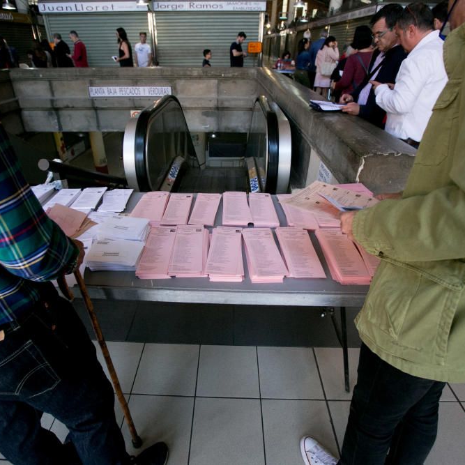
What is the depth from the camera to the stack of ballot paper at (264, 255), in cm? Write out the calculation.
Edge pixels: (260, 227), (269, 283)
True span parallel to the image plane ≈ 25.5 cm
Span in the image = sqrt((269 - 260)^2 + (283 - 227)^2) = 57 px
Focal length ≈ 330 px
Distance = focal length * true span / span in the image = 330 * 25.5 / 57 = 147.6 cm
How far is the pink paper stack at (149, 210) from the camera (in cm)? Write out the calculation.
Edge pixels: (164, 191), (152, 224)
True span parallel to the image plane ≈ 20.6 cm
Span in the image = sqrt((164 - 152)^2 + (224 - 191)^2) = 35 px
Distance = focal length * true span / span in the image = 330 * 20.6 / 35 = 194.2 cm
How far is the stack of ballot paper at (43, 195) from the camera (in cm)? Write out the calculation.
Edge pixels: (31, 186), (44, 204)
True span parallel to the image plane ≈ 13.6 cm
Span in the image = sqrt((44 - 31)^2 + (204 - 186)^2) = 22 px
Distance = focal length * true span / span in the image = 330 * 13.6 / 22 = 204.0 cm
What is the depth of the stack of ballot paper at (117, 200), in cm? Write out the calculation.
Edge pixels: (97, 211), (133, 189)
True span parallel to the image plane ≈ 25.0 cm
Span in the image = sqrt((133 - 97)^2 + (211 - 189)^2) = 42 px
Distance = focal length * true span / span in the image = 330 * 25.0 / 42 = 196.4 cm
